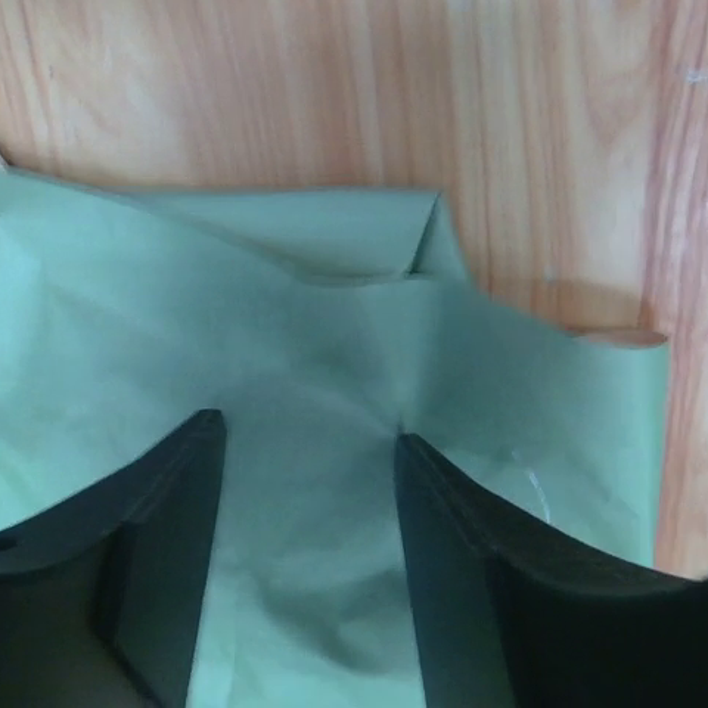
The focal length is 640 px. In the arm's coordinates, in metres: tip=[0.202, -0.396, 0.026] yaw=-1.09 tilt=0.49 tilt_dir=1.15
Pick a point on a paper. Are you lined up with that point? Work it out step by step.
Paper: at (61, 313)
Where the gripper would land: (304, 434)
Gap right in the picture ≈ -0.063 m
Gap up in the picture ≈ 0.023 m
Picture right, in the arm's axes = (cos(yaw), sin(yaw)) = (cos(-1.09), sin(-1.09)) = (0.462, -0.887)
Picture up, in the arm's axes = (-sin(yaw), cos(yaw)) = (0.887, 0.462)
Move = gap right × picture right + gap up × picture up = -0.063 × (0.462, -0.887) + 0.023 × (0.887, 0.462) = (-0.009, 0.067) m
New position = tip + move = (0.202, -0.396) + (-0.009, 0.067) = (0.193, -0.329) m
Length of the move = √((-0.009)² + 0.067²) = 0.068 m
Lined up (within 0.02 m)? 0.068 ≥ 0.02, so no
